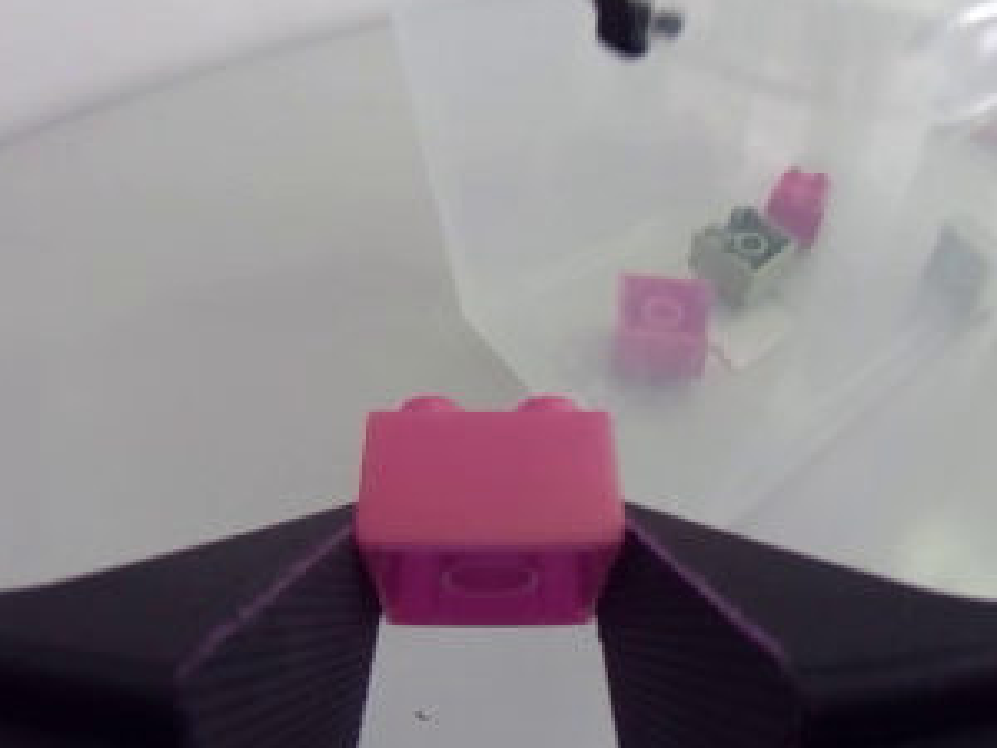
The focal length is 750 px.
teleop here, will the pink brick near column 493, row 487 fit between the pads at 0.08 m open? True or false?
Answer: True
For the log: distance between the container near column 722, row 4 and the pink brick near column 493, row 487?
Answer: Approximately 0.069 m.
